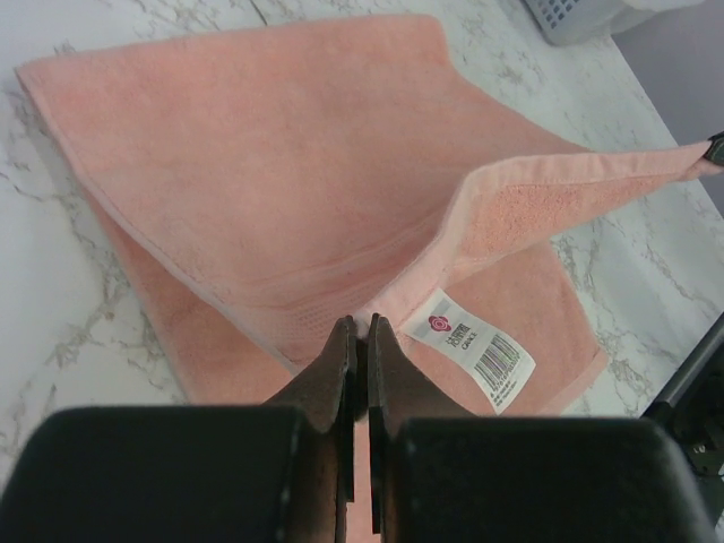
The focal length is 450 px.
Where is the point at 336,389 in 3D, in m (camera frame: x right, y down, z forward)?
(-0.006, 0.023, 0.088)

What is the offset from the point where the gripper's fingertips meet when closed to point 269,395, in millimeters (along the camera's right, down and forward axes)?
(-63, 61, 138)

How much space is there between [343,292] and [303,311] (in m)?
0.033

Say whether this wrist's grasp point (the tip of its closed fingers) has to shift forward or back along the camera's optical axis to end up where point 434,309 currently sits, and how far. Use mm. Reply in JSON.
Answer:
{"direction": "forward", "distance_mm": 35}

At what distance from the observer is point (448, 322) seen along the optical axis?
0.587 ft

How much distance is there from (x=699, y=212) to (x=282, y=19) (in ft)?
1.907

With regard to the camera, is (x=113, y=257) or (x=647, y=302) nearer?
(x=113, y=257)

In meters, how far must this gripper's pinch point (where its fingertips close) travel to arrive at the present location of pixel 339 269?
0.174

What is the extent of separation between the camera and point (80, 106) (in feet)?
0.924

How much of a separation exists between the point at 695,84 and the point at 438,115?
0.467 m

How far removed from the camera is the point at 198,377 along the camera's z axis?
0.895 ft

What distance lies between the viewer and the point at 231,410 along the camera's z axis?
0.116 ft

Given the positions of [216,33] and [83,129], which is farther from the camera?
[216,33]

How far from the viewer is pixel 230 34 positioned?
34.6 centimetres

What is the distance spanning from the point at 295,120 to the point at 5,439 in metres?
0.275

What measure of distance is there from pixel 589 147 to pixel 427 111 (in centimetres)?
23.5

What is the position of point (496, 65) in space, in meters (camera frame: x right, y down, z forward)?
(0.143, -0.233, 0.494)

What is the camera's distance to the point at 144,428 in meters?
0.035

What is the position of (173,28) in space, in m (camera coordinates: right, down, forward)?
(-0.149, -0.187, 0.336)

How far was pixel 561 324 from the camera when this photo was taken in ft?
1.376

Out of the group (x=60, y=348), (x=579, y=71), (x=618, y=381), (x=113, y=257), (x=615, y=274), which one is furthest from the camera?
(x=579, y=71)

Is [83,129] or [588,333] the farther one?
[588,333]

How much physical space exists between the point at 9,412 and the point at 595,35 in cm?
72.0

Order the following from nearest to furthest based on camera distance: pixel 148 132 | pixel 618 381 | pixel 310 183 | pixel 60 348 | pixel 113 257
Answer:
pixel 60 348
pixel 113 257
pixel 148 132
pixel 310 183
pixel 618 381

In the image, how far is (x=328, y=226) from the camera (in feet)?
1.092

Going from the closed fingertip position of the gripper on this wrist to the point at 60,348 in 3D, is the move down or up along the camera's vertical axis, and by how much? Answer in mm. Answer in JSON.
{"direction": "down", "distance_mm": 24}

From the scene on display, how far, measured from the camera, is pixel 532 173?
0.841 feet
